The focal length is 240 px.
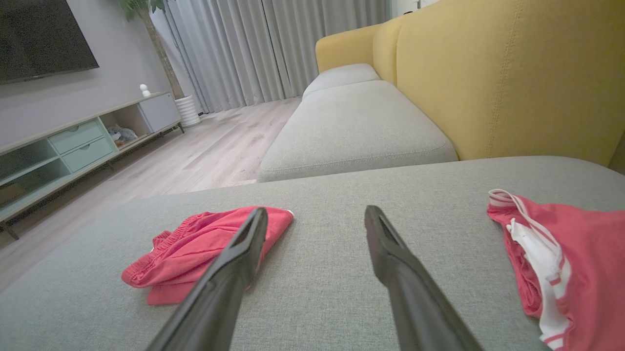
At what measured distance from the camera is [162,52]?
2.886m

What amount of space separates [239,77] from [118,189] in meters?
2.535

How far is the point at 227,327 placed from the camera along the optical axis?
0.223ft

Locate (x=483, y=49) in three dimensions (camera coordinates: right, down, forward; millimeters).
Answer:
(360, -310, 495)

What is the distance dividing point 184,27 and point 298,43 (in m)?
1.625

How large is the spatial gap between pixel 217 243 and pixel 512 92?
1.988ft

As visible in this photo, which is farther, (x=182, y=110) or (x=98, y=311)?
(x=182, y=110)

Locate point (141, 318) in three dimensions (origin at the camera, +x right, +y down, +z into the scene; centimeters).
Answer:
(-20.4, 14.6, 27.9)

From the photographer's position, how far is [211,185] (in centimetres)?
149.7

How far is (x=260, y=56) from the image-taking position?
11.227 ft

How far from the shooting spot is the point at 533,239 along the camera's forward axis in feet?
0.746

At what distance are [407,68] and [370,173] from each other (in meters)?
0.943

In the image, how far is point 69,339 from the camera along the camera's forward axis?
276 millimetres

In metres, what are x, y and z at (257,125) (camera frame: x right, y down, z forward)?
(-0.599, -0.749, 2.572)

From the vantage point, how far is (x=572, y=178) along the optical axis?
1.146 feet

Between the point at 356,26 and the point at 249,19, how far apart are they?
1.429 meters

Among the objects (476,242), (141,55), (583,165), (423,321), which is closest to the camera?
(423,321)

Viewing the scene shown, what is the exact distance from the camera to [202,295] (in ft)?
0.221

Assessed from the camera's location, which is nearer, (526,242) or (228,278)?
(228,278)

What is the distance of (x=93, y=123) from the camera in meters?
1.900

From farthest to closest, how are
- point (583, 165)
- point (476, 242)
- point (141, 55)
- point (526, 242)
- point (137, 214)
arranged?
point (141, 55) > point (137, 214) > point (583, 165) > point (476, 242) > point (526, 242)

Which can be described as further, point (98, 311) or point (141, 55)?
point (141, 55)

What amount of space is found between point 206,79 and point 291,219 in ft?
13.316
